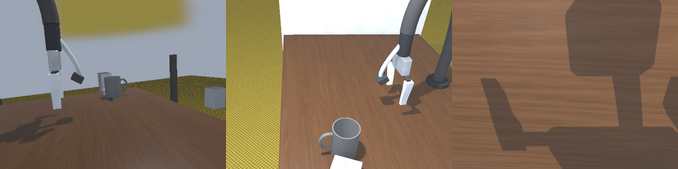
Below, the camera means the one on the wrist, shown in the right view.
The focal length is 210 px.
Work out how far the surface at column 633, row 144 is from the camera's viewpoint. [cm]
I'd say 16.5 centimetres.
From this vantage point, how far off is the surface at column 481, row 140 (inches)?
6.6 inches, roughly.
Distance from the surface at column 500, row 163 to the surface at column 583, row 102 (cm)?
10.1 centimetres or so.
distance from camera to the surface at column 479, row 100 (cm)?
Looks like 14.4 centimetres.
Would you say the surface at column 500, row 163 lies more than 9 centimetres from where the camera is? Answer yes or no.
Yes
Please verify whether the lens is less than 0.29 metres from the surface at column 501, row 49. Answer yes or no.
Yes
